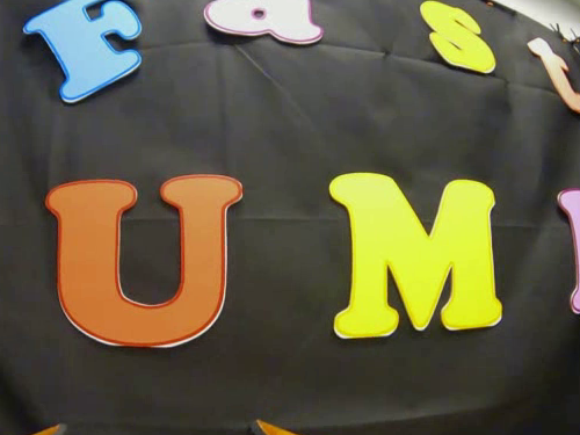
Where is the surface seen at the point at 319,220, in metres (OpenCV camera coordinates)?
(0.044, 0.005, 0.546)

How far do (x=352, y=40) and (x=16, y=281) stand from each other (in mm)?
748

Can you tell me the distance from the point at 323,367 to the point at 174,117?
484mm

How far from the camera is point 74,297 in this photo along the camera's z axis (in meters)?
0.46

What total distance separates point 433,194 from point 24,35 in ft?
2.70

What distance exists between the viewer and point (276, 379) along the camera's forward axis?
489 mm

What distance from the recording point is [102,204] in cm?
49.5

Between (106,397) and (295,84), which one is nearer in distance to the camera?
(106,397)

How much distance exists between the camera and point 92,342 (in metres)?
0.45

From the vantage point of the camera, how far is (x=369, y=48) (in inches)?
24.26

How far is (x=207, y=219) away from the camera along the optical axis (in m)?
0.52

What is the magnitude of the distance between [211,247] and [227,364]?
19.2 centimetres

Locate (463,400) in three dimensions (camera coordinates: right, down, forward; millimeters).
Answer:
(336, 326, 526)

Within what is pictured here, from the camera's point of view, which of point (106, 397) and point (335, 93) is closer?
point (106, 397)

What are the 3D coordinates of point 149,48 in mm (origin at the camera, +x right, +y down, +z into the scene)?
(-214, -350, 559)

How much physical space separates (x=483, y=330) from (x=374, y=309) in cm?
22.6

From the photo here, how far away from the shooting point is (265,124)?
563mm

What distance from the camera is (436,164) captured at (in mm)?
594

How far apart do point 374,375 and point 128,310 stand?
391 millimetres

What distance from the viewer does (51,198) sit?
18.97 inches

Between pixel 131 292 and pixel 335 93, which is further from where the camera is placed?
pixel 335 93
